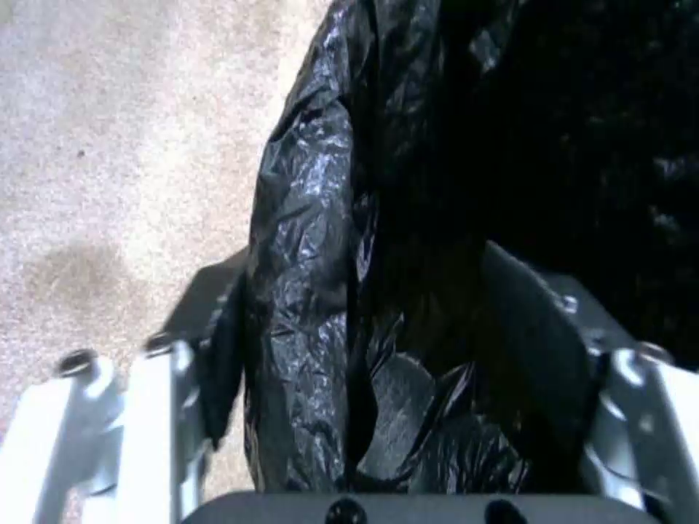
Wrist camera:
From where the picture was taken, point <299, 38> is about 487 millimetres away.
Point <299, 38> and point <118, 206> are 281 millimetres apart.
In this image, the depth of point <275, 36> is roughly 481 millimetres.
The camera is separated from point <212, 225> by 372 millimetres.
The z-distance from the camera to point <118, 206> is 358 millimetres.
